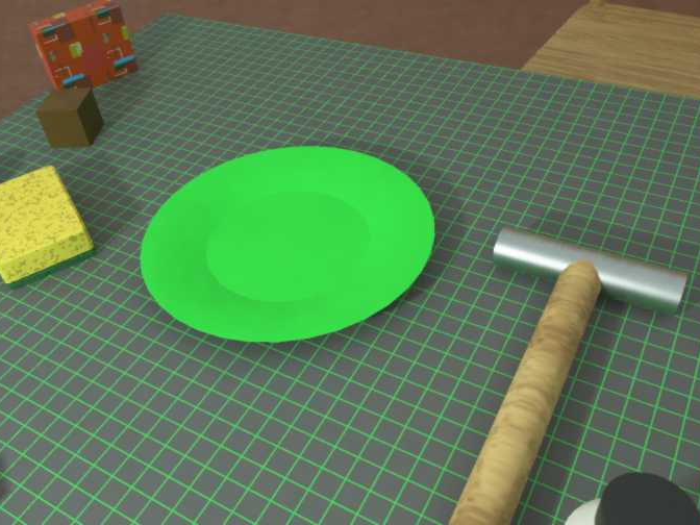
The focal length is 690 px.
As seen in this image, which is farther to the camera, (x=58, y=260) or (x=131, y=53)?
(x=131, y=53)

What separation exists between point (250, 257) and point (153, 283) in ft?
0.23

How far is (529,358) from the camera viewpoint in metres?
0.38

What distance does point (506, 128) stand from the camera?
1.918 ft

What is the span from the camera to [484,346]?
0.42 m

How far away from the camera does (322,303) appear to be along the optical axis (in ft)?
1.44

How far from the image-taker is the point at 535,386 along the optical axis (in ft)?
1.19

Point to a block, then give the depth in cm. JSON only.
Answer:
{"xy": [70, 118], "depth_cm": 59.4}

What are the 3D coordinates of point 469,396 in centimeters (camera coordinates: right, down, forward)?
(6.7, 7.6, 39.1)

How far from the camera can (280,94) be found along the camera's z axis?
657 millimetres

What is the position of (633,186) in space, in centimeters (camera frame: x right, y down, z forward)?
(20.8, -5.5, 51.6)

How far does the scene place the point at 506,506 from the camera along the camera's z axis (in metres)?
0.32

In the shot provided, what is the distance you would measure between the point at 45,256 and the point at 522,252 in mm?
329

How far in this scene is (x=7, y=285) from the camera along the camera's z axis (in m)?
0.48

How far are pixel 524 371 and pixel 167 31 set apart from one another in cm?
60.7

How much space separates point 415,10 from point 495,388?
2.45 m

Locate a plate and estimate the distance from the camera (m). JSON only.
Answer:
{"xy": [288, 244], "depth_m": 0.491}

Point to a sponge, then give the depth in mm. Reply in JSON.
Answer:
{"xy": [32, 227], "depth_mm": 488}

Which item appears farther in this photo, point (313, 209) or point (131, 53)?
point (131, 53)
